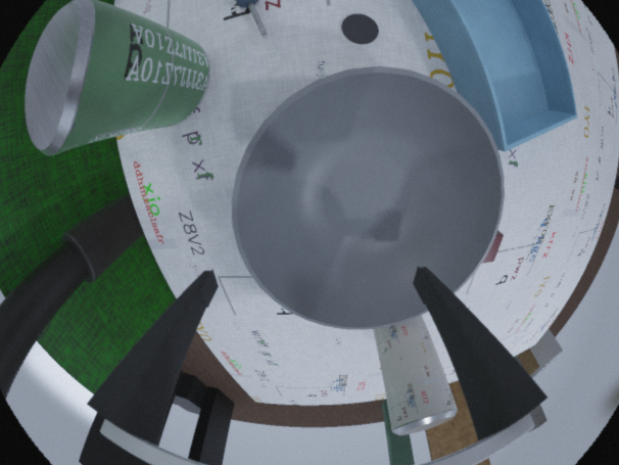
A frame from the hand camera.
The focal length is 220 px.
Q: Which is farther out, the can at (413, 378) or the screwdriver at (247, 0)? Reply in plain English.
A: Of the two, the can at (413, 378) and the screwdriver at (247, 0), the farther is the can.
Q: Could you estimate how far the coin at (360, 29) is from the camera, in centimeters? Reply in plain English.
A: The estimated depth of the coin at (360, 29) from the camera is 10.0 cm.
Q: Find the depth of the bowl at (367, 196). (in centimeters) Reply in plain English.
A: Measured from the camera, the bowl at (367, 196) is 15.7 cm away.
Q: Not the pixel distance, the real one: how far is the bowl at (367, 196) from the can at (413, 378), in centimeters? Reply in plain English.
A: distance from the bowl at (367, 196) to the can at (413, 378) is roughly 14.3 cm
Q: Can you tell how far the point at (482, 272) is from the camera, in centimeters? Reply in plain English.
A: The estimated depth of the point at (482, 272) from the camera is 19.6 cm.
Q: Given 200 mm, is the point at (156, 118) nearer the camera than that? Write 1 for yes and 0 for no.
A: 1
